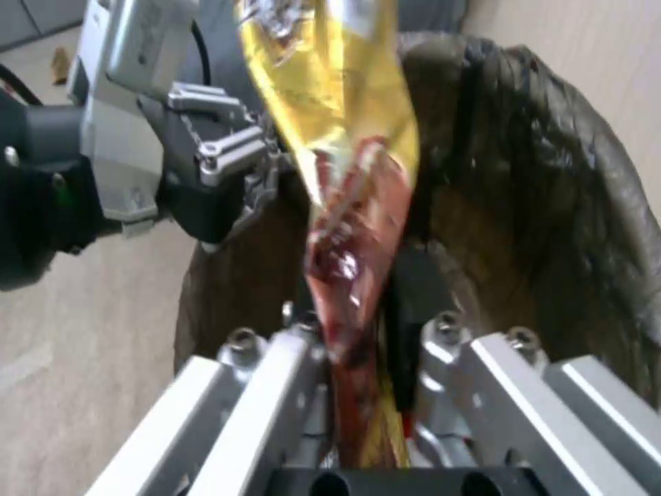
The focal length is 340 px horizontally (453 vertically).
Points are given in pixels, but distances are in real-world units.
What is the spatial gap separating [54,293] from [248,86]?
56.0 centimetres

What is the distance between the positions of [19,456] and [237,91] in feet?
1.94

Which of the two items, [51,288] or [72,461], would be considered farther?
[51,288]

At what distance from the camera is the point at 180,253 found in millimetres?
783

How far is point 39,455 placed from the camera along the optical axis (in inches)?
21.96

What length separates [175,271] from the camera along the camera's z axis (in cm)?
75.1

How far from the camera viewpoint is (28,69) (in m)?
1.42

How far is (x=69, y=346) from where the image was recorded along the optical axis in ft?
2.18

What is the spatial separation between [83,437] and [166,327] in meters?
0.19

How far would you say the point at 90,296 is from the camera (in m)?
0.73

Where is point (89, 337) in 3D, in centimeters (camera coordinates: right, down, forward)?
(-48.6, 13.7, 67.2)

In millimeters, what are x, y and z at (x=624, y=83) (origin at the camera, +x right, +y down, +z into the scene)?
(554, -232, 634)

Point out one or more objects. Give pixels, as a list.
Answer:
- yellow wrapper (330, 96)

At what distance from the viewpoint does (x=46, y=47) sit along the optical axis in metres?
1.50

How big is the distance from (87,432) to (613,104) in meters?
1.08

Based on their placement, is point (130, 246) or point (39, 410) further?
point (130, 246)

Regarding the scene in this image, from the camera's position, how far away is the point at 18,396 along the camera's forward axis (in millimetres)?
615

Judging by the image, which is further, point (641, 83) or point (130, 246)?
point (130, 246)
